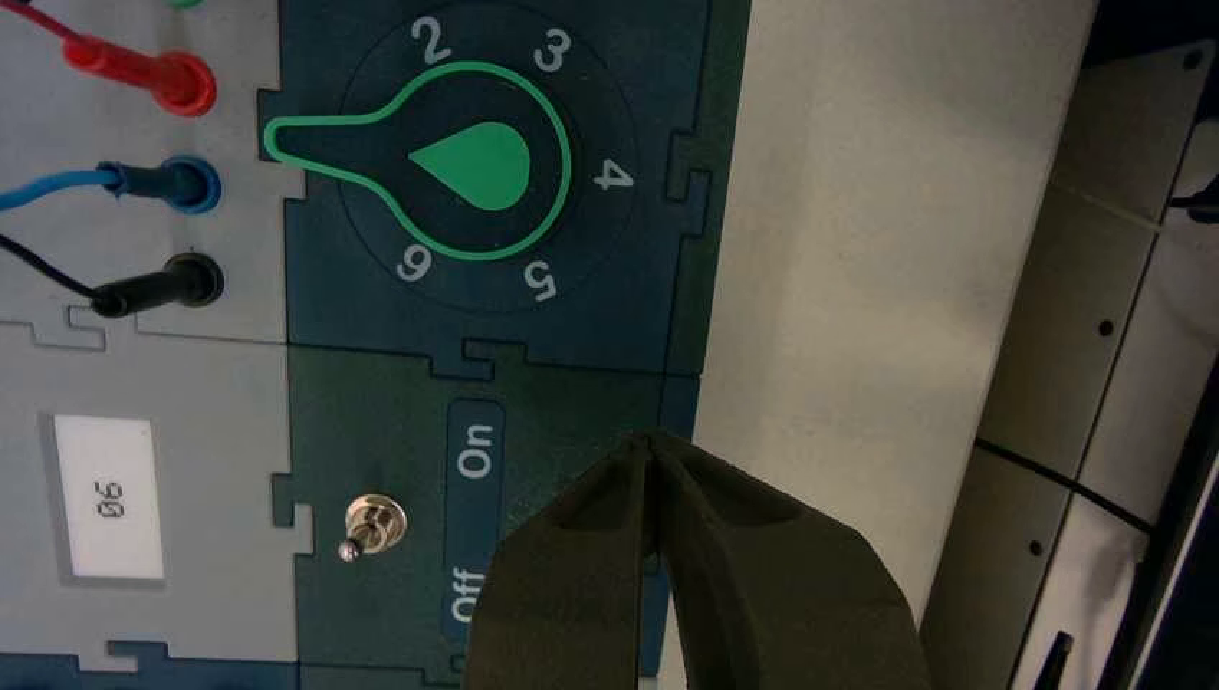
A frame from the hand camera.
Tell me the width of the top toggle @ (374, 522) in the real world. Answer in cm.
1.7
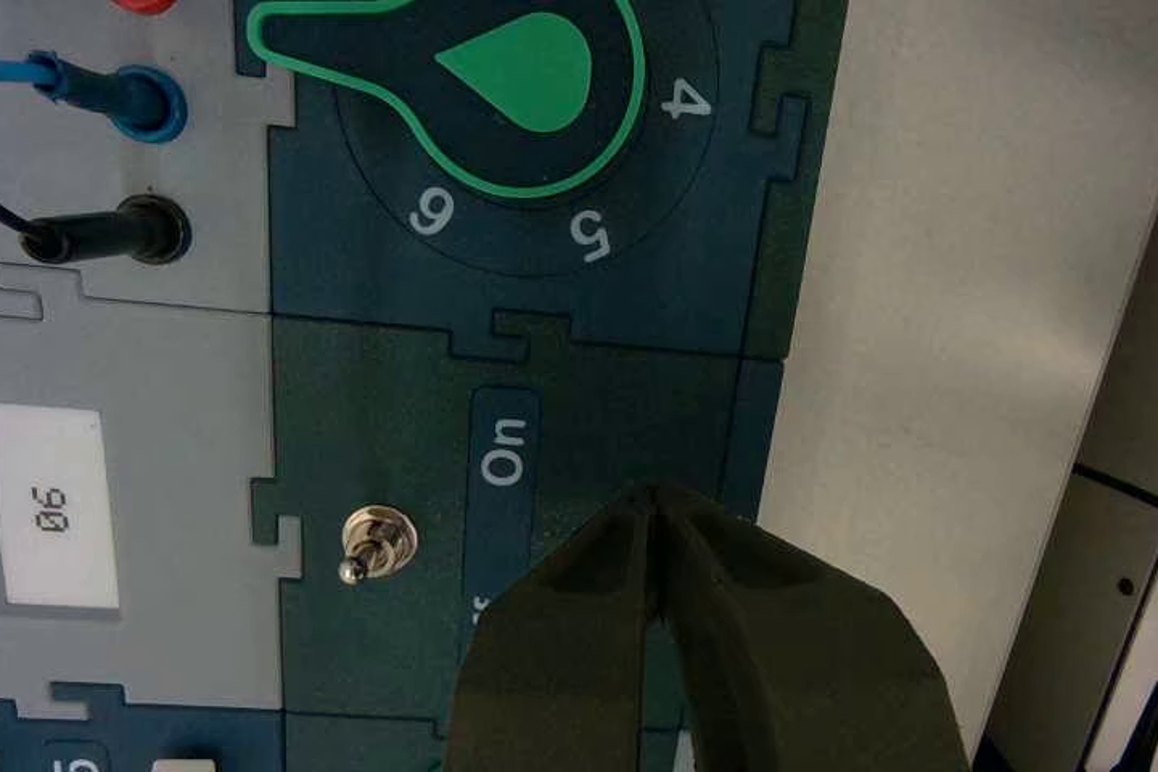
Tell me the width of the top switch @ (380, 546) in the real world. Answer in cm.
1.7
